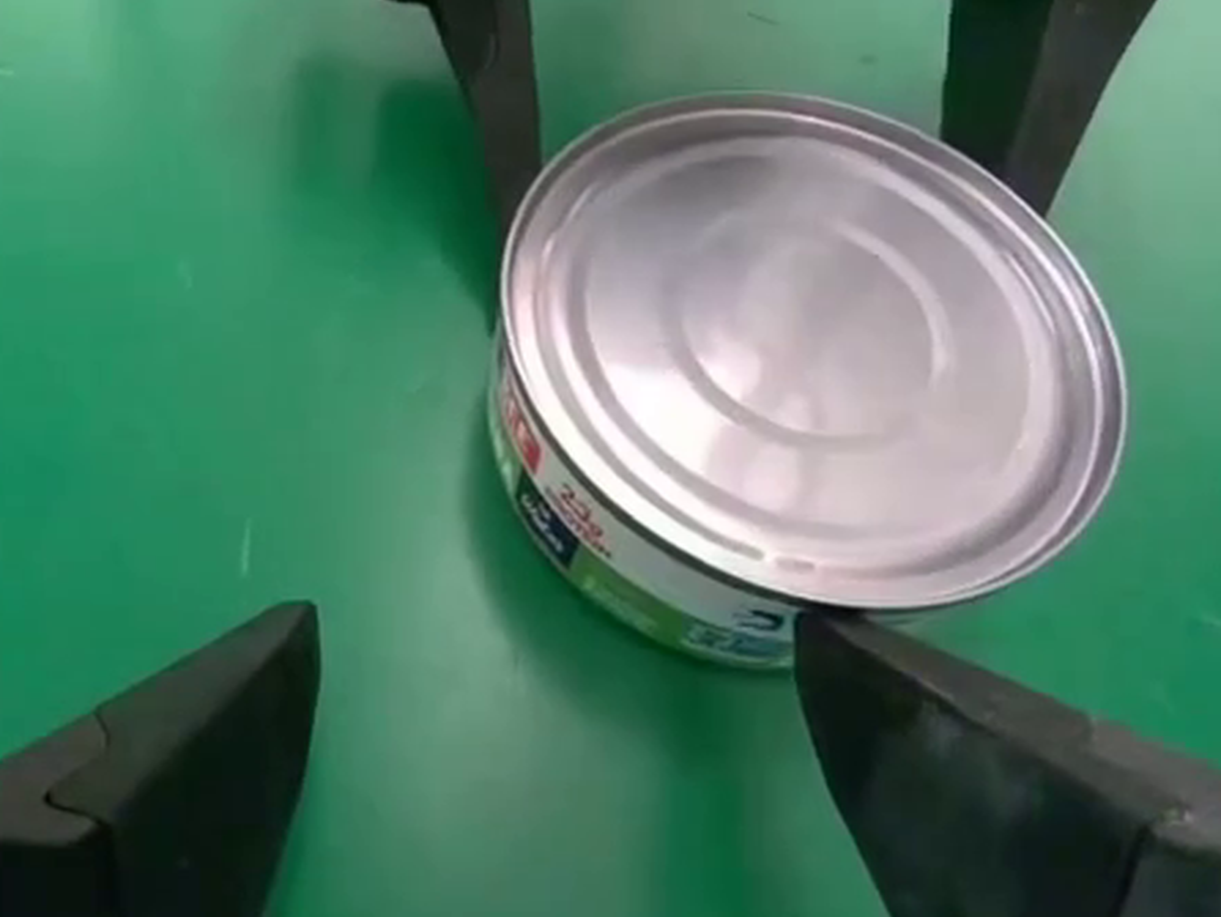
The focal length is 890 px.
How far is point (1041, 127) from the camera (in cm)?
13.5
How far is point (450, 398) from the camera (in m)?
0.146
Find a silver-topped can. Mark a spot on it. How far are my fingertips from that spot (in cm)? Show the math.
Where the fingertips would meet: at (573, 649), depth ≈ 11.0 cm
Silver-topped can: at (808, 384), depth ≈ 11.2 cm
Ahead = object depth - fingertip depth = 11.2 - 11.0 = 0.2 cm
Right of the fingertips ≈ 3.0 cm
Down from the fingertips ≈ -3.3 cm
Total distance = √(ahead² + right² + down²) = √(0.2² + 3.0² + (-3.3)²) = 4.5 cm
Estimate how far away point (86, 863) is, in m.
0.054
